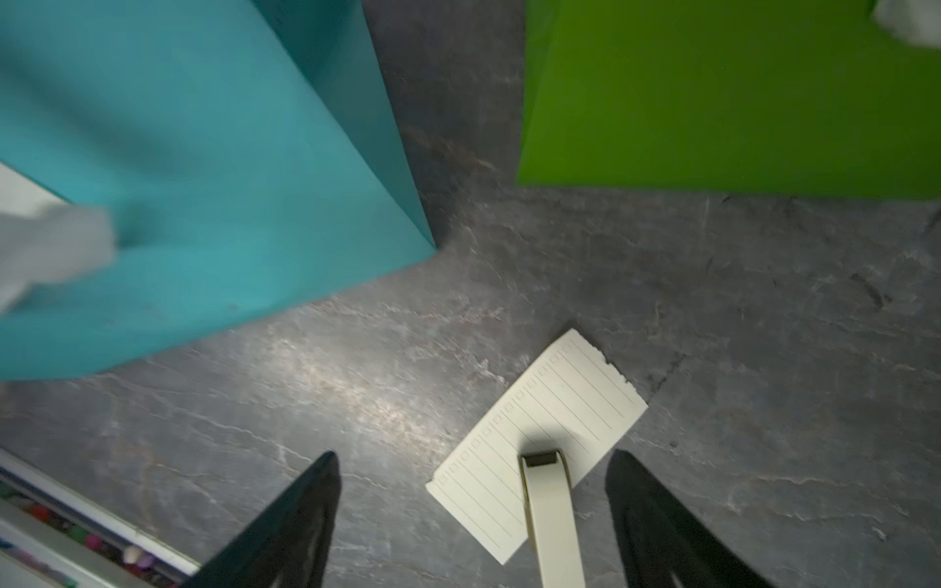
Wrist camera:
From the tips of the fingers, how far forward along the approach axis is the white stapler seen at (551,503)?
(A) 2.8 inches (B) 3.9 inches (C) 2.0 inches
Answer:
(C) 2.0 inches
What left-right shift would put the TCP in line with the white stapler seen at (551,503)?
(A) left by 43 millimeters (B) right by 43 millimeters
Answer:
(B) right by 43 millimeters
